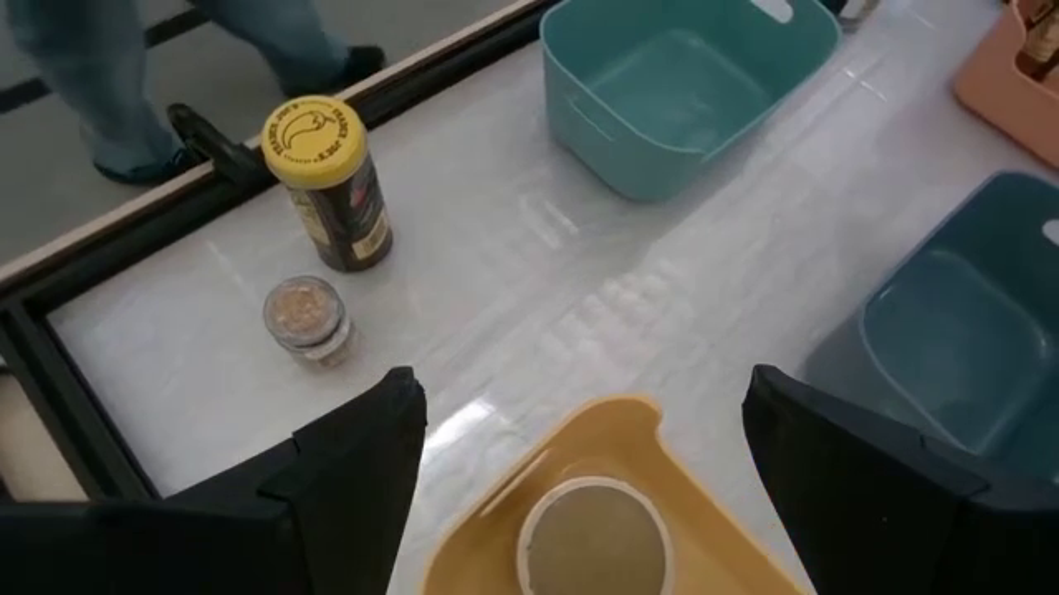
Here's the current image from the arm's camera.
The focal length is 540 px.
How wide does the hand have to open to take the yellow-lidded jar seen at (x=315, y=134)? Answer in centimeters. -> 4.7 cm or so.
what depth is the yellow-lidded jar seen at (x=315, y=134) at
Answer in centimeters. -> It's about 26.3 cm away.
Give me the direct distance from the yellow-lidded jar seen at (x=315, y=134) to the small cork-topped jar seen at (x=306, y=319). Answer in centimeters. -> I'd say 9.5 cm.
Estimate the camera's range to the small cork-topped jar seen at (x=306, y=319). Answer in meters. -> I'd estimate 0.282 m.
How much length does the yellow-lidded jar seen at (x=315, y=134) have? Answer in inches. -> Estimated 4.3 in.
